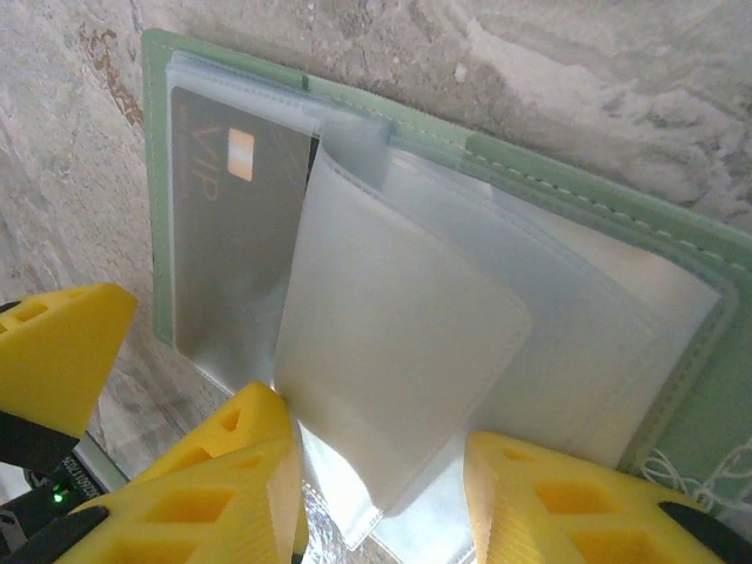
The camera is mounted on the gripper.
shift to point the fingers at the loose leaf at [400, 353] = 0.1 in right, then 0.7 in up
remaining stroke from the jaw tips to the loose leaf at [400, 353] = 0.4 in
